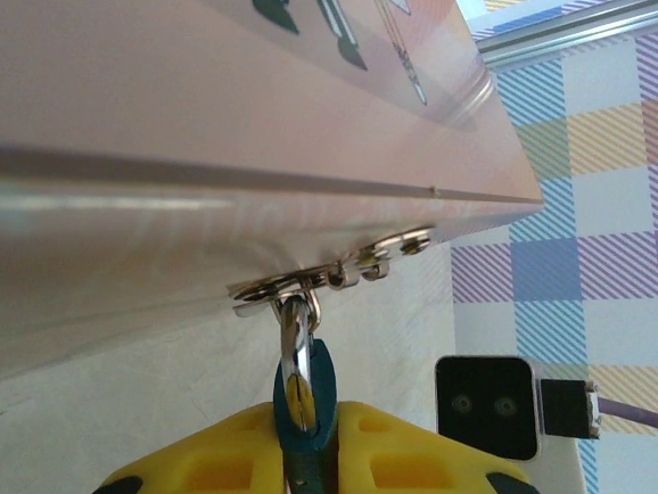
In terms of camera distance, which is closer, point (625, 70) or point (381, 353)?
point (381, 353)

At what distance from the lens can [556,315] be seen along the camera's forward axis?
0.64 metres

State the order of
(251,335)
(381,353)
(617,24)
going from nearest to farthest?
(251,335)
(381,353)
(617,24)

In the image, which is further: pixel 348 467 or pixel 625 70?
pixel 625 70

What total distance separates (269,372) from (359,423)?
0.18 m

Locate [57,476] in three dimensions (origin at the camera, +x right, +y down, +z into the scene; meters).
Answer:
(-0.090, 0.076, 0.142)

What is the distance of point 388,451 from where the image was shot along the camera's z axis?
70mm

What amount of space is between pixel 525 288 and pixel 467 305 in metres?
0.09

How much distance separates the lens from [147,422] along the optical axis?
17.5 centimetres

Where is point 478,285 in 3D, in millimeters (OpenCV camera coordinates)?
(230, 59, 695)

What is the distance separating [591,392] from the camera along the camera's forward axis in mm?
186

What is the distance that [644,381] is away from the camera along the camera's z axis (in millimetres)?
590

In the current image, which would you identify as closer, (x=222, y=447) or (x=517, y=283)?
(x=222, y=447)

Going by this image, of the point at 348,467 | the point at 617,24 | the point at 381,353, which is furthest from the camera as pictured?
the point at 617,24

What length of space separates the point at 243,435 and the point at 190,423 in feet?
0.46

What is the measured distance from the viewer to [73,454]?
147 millimetres

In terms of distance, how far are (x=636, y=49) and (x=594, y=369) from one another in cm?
43.9

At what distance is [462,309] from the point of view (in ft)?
2.30

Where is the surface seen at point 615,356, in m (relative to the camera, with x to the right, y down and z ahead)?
(0.383, 0.147, 0.607)

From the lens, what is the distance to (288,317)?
0.243 feet

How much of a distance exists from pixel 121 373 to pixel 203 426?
54mm

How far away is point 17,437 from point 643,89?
30.01 inches

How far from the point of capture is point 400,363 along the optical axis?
438 mm
